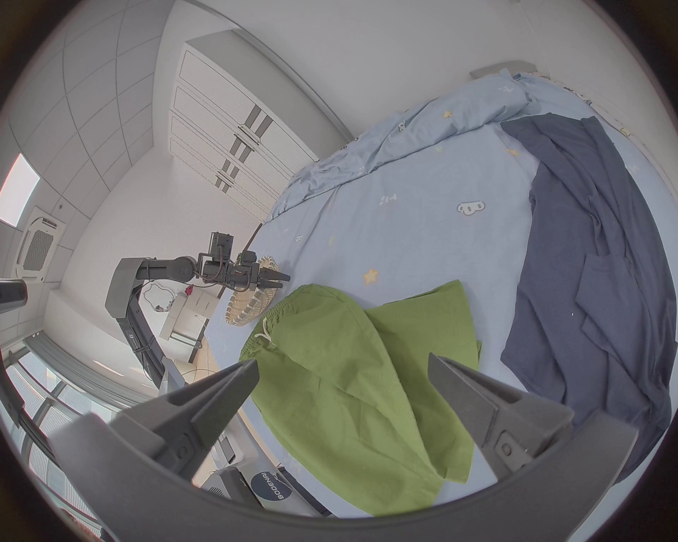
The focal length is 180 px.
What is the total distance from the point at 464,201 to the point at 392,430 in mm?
403

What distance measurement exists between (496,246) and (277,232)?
99.1 centimetres

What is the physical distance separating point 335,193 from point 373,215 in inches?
12.98

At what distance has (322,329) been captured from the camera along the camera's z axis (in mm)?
288

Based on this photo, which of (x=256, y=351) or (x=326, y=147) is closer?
(x=256, y=351)

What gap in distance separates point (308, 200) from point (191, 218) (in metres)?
2.92

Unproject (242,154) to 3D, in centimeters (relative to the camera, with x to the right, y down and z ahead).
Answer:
(-90.3, -109.9, 141.8)

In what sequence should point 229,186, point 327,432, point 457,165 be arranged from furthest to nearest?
point 229,186 → point 457,165 → point 327,432

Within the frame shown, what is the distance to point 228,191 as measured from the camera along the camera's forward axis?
79.25 inches

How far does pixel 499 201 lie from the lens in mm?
246

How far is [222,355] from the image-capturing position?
65.7cm

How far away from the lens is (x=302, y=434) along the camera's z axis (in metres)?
0.22

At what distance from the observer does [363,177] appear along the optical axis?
0.65m

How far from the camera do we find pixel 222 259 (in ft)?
1.26

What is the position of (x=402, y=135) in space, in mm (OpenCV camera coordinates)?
(225, -476, 529)

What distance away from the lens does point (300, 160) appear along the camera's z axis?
135.6 centimetres

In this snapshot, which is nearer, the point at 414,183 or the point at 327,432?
the point at 327,432

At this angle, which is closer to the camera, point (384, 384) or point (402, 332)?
point (384, 384)

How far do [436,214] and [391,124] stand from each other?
1.849 feet

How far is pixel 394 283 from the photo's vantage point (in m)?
0.32

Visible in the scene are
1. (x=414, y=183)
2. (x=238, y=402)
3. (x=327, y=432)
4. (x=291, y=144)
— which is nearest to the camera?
(x=238, y=402)

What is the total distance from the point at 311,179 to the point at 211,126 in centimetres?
131.0

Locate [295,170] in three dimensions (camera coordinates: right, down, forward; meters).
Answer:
(-0.379, -0.890, 1.466)
